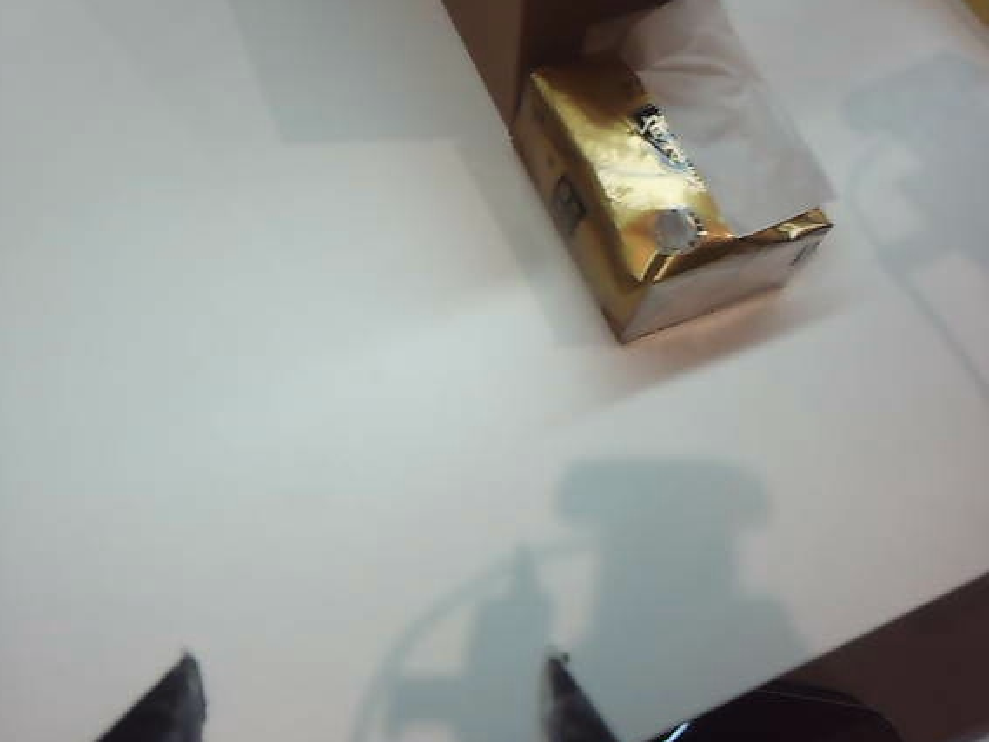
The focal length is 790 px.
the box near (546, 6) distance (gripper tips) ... 350 millimetres
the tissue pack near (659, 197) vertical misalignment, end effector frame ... down: 26 millimetres
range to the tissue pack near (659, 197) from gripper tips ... 313 millimetres
